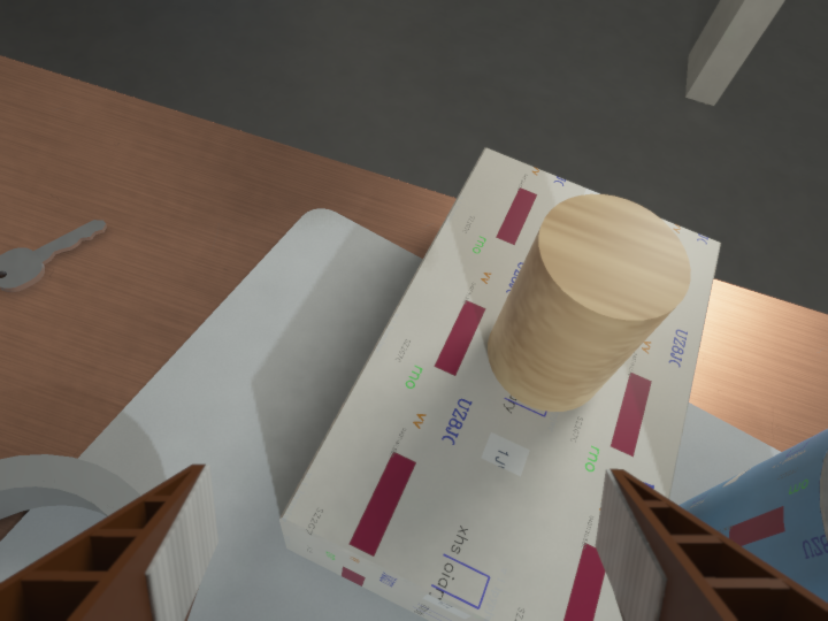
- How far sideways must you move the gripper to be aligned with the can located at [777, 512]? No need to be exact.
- right: 93 millimeters
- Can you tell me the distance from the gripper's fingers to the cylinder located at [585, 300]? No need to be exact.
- approx. 75 millimeters
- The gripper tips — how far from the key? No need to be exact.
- approx. 230 millimeters
